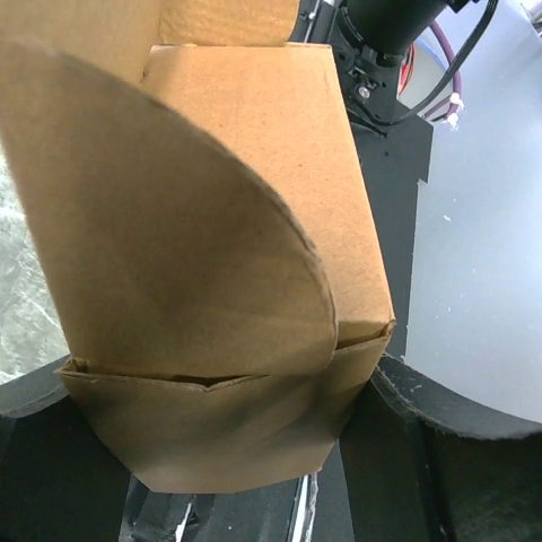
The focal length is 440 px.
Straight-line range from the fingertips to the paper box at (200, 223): 0.094 meters.
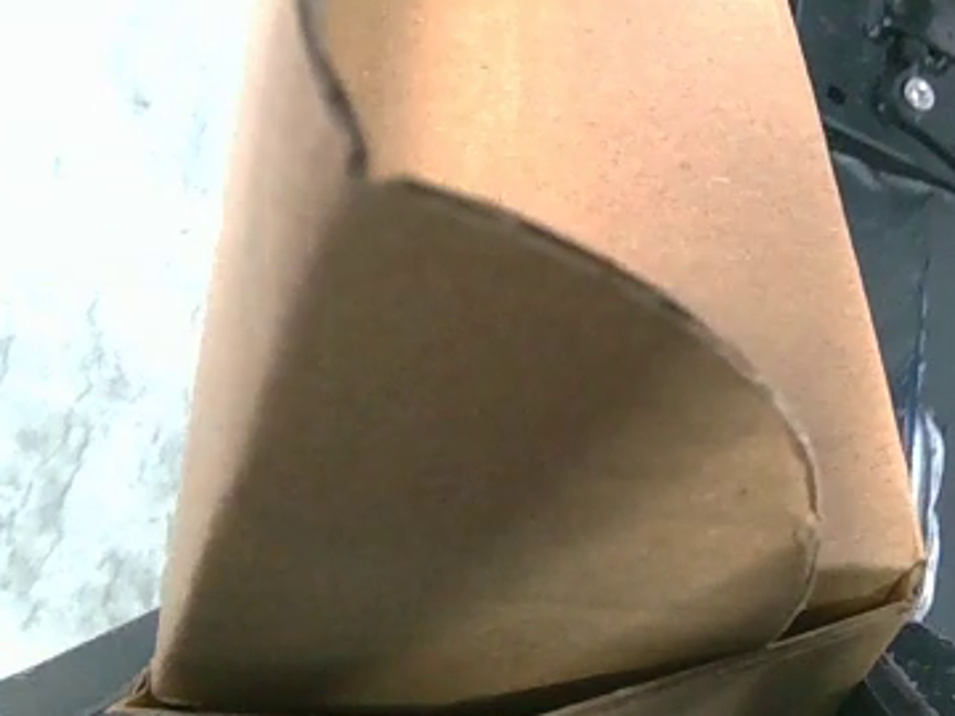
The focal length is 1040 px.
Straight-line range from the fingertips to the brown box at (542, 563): 0.072 meters.
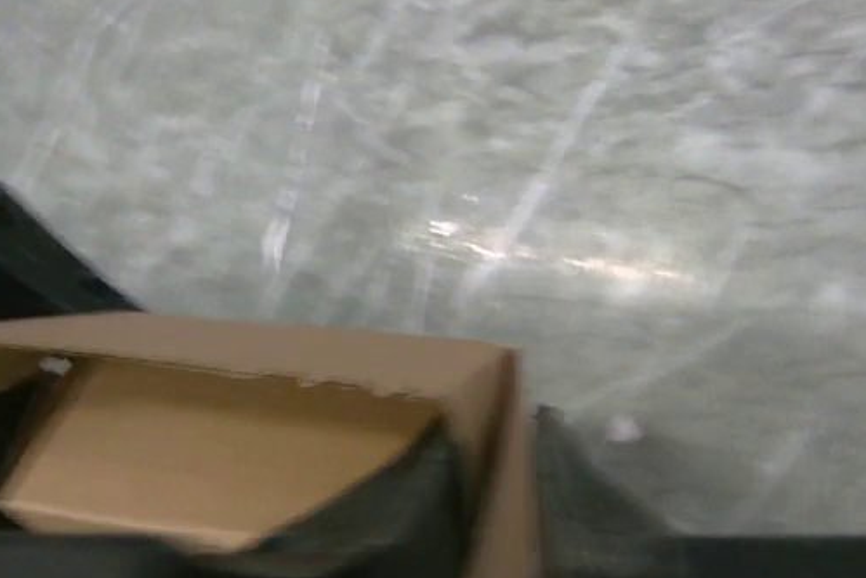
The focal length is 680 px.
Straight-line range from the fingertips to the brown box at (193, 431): 0.069 meters.
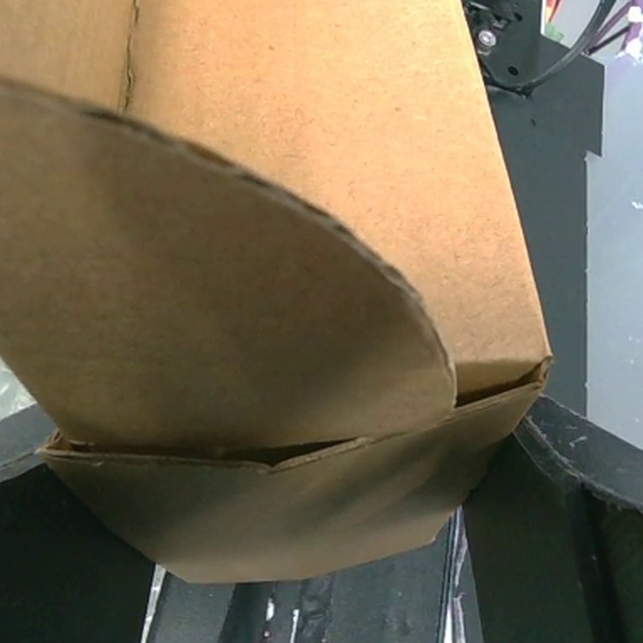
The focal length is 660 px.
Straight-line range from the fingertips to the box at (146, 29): 0.076 meters.
